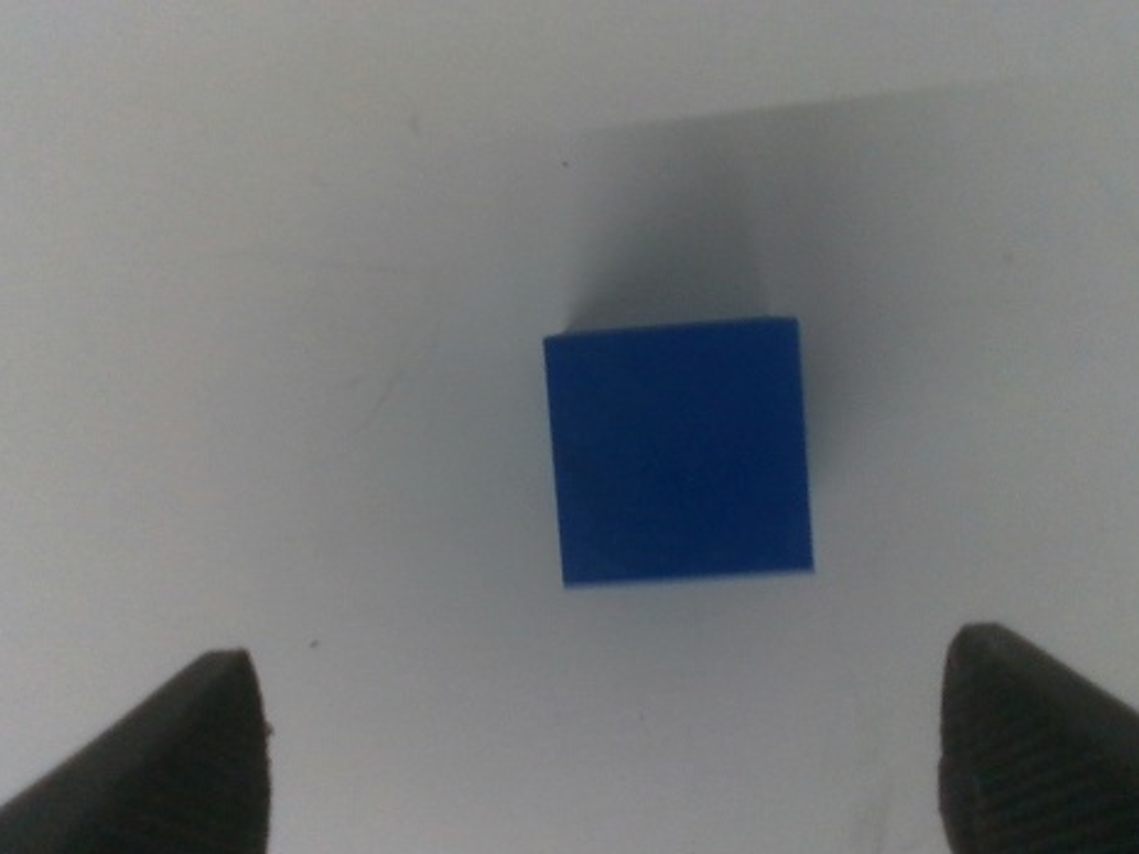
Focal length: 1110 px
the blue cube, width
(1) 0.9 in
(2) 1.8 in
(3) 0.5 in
(2)
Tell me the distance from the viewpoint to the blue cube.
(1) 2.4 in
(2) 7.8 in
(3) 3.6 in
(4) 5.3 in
(2)
